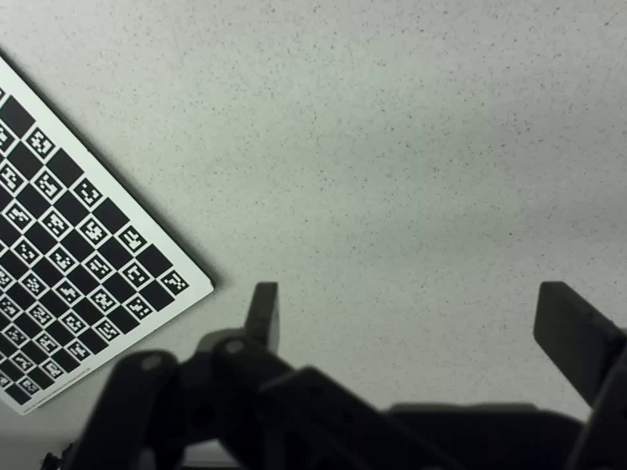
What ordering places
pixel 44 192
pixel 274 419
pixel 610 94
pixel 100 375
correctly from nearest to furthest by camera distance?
pixel 274 419, pixel 610 94, pixel 44 192, pixel 100 375

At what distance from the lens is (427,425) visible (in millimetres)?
91

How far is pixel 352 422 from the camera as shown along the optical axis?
84 millimetres

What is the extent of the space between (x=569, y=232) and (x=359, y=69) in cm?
22.7

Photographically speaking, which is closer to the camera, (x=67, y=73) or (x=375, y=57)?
(x=375, y=57)

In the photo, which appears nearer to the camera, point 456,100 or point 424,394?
point 456,100

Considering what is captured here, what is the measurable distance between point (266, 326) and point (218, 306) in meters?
0.418

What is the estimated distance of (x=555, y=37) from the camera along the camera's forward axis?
344 millimetres

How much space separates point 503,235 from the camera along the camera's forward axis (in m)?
0.425

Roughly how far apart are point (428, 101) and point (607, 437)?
13.32 inches

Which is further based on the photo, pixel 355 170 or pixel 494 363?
pixel 494 363

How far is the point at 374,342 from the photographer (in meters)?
0.515

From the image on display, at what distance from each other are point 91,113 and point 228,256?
0.613 ft

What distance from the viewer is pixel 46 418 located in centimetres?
68.1

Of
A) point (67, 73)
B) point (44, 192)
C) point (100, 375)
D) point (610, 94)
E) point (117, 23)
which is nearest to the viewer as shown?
point (610, 94)

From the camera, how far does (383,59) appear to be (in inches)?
14.72

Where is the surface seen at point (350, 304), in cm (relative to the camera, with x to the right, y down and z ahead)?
(3.8, 7.2, 49.6)

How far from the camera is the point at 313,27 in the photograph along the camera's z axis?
0.372m

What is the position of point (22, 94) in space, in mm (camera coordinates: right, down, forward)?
(-268, -130, 441)

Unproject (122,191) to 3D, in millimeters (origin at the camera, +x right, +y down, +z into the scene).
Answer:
(-186, -42, 466)

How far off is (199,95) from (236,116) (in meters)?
0.036

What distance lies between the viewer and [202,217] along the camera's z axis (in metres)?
0.477

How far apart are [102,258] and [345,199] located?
0.266 meters
